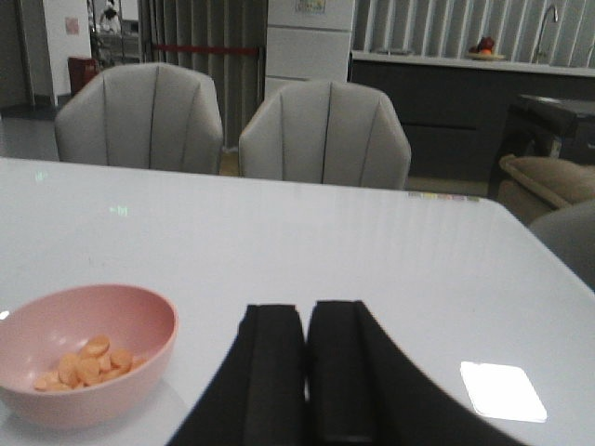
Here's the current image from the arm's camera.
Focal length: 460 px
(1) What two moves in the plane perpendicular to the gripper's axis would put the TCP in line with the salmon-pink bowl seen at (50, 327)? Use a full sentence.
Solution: To line the gripper up with the salmon-pink bowl seen at (50, 327) in its own frame, it should move 202 millimeters to the left and 147 millimeters down.
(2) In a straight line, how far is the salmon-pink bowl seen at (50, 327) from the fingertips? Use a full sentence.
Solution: The separation between the fingertips and the salmon-pink bowl measures 331 millimeters.
